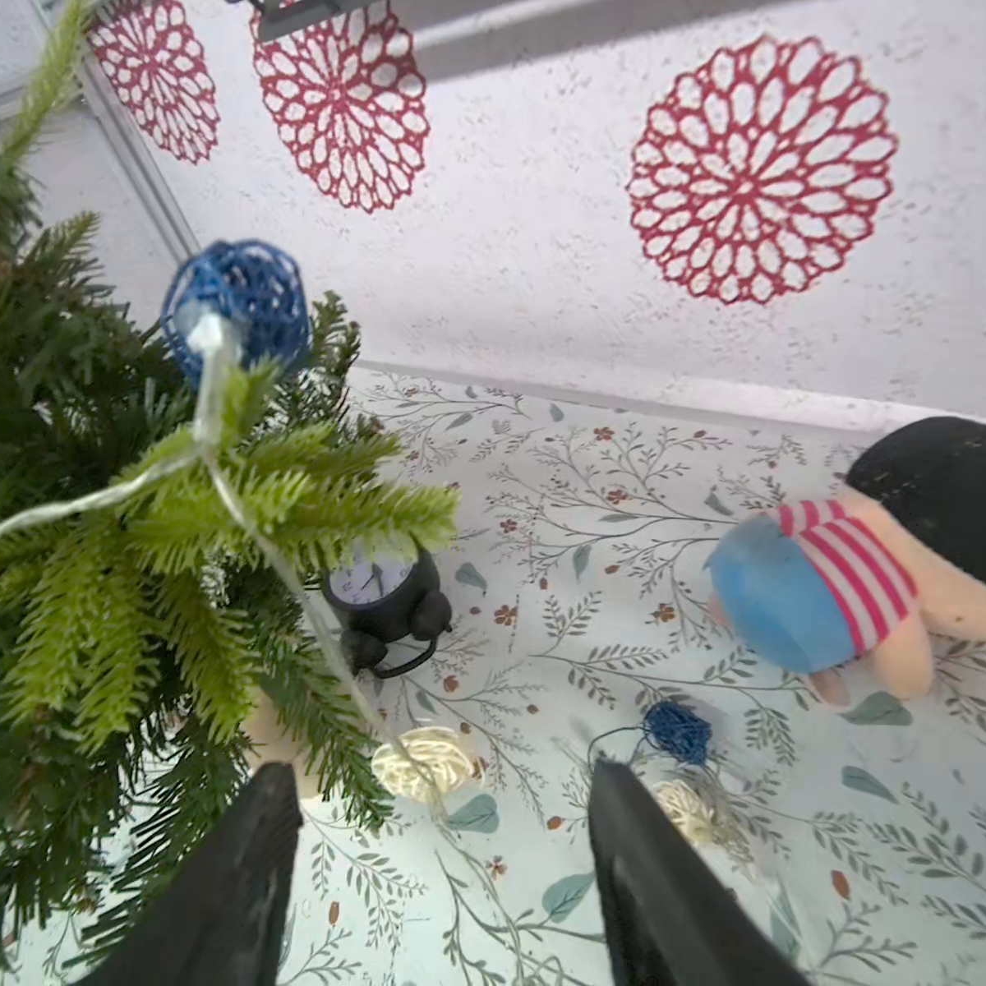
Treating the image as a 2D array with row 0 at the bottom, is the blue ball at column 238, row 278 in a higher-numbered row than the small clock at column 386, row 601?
yes

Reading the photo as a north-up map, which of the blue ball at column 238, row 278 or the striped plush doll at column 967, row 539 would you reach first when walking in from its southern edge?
the striped plush doll

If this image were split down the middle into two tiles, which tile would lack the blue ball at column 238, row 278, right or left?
right

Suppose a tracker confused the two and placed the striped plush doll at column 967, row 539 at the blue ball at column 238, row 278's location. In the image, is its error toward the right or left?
left

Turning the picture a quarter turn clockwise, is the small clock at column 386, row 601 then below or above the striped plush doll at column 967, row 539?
above

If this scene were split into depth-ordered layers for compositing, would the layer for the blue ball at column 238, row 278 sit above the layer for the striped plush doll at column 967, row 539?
yes

